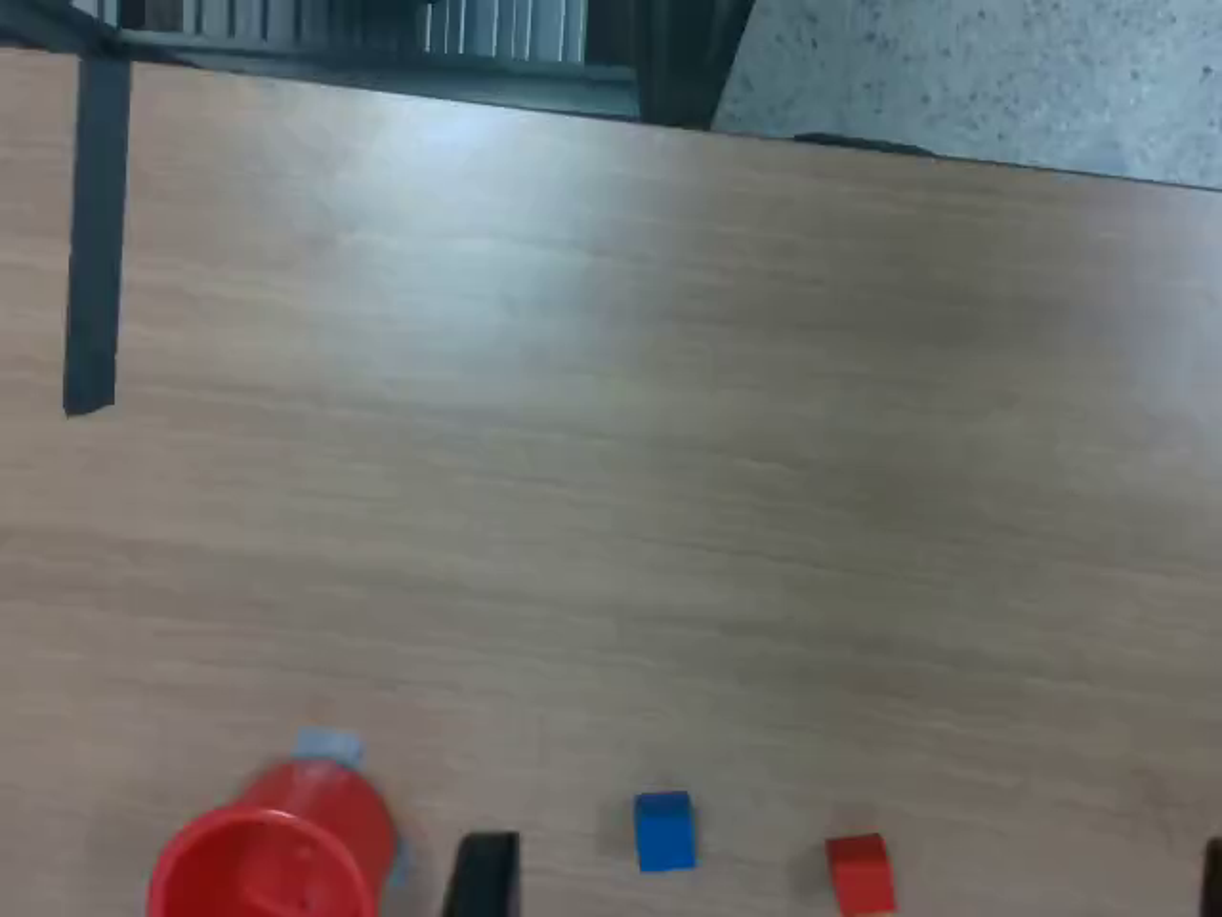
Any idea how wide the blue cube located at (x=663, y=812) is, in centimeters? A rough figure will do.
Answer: 3 centimeters
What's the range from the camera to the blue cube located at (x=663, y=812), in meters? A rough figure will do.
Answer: 0.53 meters
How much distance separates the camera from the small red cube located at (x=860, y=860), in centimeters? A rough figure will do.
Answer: 52 centimeters
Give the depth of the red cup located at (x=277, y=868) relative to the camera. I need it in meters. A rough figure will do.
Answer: 0.55 meters
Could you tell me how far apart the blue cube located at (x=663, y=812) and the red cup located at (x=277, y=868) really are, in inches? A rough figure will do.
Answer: 7 inches
